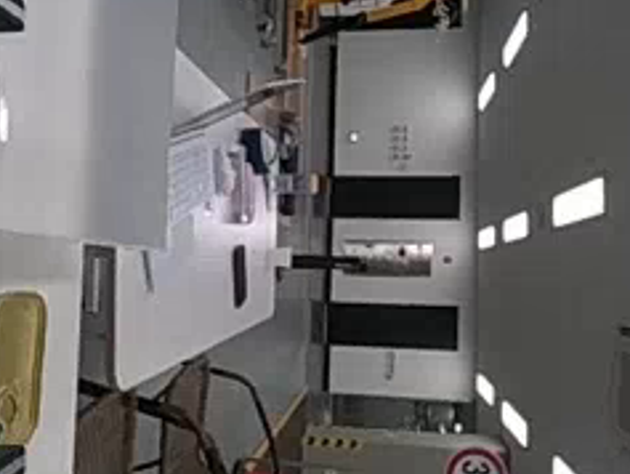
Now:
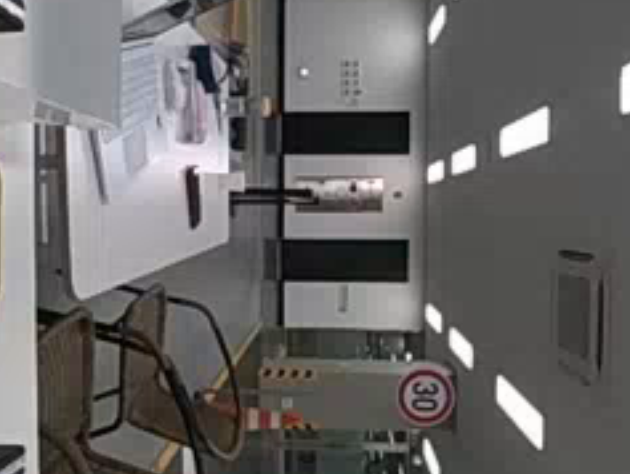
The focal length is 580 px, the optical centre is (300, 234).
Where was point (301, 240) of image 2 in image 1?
[348, 304]
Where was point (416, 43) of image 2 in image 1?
[465, 110]
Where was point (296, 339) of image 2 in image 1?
[342, 405]
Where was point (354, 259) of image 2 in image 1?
[402, 325]
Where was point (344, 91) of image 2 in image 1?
[393, 156]
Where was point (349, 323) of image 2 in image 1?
[396, 391]
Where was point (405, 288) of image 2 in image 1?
[455, 357]
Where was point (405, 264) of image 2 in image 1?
[454, 332]
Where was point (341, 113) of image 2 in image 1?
[390, 177]
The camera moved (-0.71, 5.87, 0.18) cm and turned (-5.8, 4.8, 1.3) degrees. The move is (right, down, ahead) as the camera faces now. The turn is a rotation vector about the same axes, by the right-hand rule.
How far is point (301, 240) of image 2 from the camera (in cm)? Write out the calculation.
Match in image 1: (348, 304)
Lens distortion: small
With the camera's turn undone = (348, 304) rotated by (5.8, -4.8, -1.3) degrees = (300, 244)
Disparity in y = 244 - 240 = 4 px, too small to triangulate
Depth by eye ≈ 825.9 cm
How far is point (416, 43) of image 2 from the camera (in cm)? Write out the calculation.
Match in image 1: (465, 110)
Lens distortion: small
With the camera's turn undone = (465, 110) rotated by (5.8, -4.8, -1.3) degrees = (414, 47)
Disparity in y = 47 - 43 = 4 px, too small to triangulate
Depth by eye ≈ 803.3 cm
